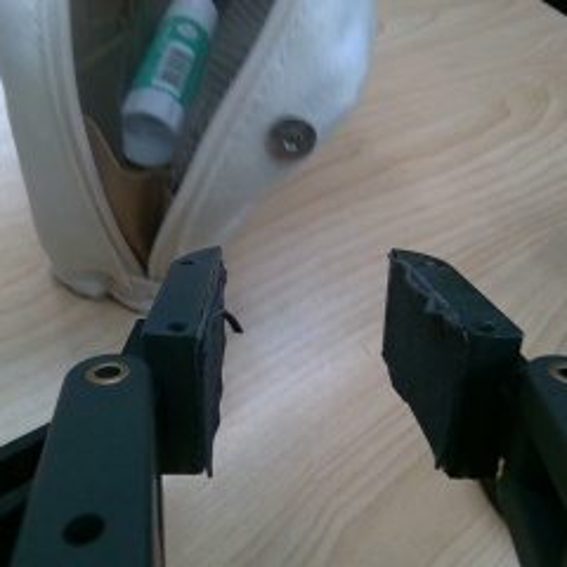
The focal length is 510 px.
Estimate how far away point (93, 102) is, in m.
0.11
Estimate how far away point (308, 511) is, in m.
0.14
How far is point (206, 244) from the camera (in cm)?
13.5
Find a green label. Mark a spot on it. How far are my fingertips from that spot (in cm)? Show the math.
Where the fingertips would meet: at (301, 292), depth ≈ 11.2 cm
Green label: at (168, 74), depth ≈ 19.1 cm
Ahead = object depth − fingertip depth = 19.1 − 11.2 = 7.9 cm
Right of the fingertips ≈ -4.2 cm
Down from the fingertips ≈ -8.0 cm
Straight-line distance = √(ahead² + right² + down²) = √(7.9² + (-4.2)² + (-8.0)²) = 12.0 cm
